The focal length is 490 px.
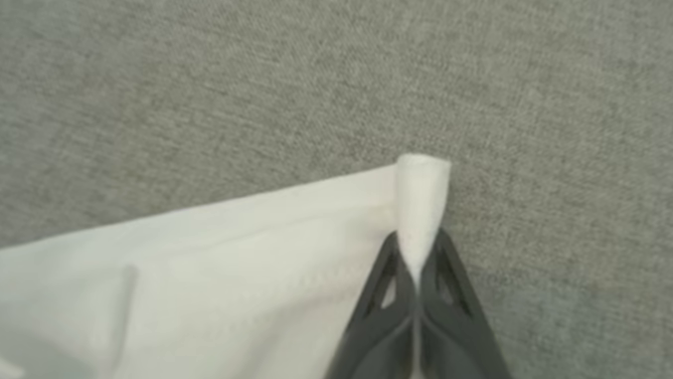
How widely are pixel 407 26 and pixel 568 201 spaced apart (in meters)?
0.061

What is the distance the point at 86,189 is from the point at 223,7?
2.23 inches

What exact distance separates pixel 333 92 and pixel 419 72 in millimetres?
22

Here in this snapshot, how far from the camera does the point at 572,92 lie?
118mm

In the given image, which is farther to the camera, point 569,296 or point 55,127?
point 55,127

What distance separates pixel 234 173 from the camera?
0.383ft

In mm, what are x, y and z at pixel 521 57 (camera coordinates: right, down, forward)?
(48, -34, 123)

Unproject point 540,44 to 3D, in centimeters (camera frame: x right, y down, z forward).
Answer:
(5.4, -3.8, 12.4)

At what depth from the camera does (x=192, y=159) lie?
11.9cm

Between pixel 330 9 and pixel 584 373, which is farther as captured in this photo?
pixel 330 9

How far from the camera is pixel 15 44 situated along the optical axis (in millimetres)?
134

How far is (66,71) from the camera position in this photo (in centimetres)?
13.0

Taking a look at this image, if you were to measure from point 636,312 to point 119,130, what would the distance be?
0.413 feet

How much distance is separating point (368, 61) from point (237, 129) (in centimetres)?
3.7

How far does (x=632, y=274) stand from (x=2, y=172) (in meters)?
0.146

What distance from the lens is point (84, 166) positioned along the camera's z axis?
0.121m

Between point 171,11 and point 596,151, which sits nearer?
point 596,151

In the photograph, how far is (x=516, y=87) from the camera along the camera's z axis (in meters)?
0.120

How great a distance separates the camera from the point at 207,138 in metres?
0.121

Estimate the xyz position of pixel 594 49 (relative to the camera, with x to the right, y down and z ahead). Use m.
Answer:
(0.068, -0.037, 0.123)

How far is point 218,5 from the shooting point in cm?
13.4
